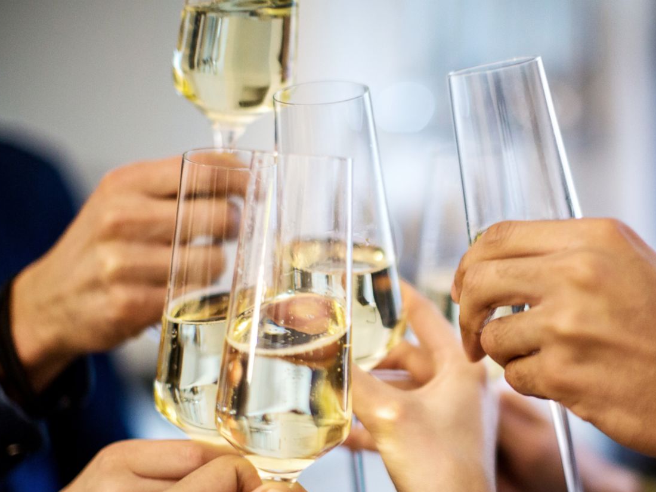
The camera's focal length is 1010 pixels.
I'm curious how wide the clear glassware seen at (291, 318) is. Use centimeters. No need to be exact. 6 centimeters
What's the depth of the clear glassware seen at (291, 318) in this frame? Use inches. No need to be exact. 19 inches
